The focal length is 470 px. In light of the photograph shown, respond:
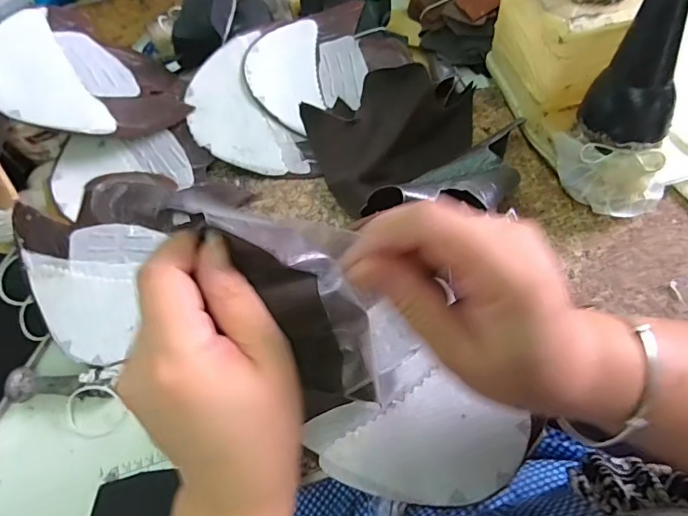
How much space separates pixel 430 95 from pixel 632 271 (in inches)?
9.41

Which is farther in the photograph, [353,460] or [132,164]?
[132,164]

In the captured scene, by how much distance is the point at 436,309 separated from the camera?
7.25 inches

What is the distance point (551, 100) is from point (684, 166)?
14.0cm

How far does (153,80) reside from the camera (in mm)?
504

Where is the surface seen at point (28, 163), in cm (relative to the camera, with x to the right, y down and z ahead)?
(-33.2, -10.1, 52.0)

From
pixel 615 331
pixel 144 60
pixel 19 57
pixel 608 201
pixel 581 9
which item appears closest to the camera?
pixel 615 331

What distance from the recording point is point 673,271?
1.300ft

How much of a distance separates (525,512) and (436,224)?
0.785ft

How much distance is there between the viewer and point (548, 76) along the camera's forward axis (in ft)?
1.28

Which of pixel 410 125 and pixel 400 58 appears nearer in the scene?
pixel 410 125

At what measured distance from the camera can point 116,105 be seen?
463 millimetres

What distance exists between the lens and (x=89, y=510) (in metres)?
0.41

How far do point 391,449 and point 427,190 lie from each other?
0.20 metres

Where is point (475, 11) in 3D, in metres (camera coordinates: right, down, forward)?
(0.148, -0.273, 0.508)

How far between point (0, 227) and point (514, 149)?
498mm

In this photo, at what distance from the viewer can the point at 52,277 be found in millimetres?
442

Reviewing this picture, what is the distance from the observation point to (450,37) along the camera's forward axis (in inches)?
20.47

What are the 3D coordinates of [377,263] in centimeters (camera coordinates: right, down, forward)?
(1.4, 0.2, 18.2)

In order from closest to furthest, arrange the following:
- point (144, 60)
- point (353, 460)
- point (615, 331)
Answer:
point (615, 331) < point (353, 460) < point (144, 60)

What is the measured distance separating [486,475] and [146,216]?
1.223ft

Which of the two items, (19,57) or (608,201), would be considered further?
(19,57)

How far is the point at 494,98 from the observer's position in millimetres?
483
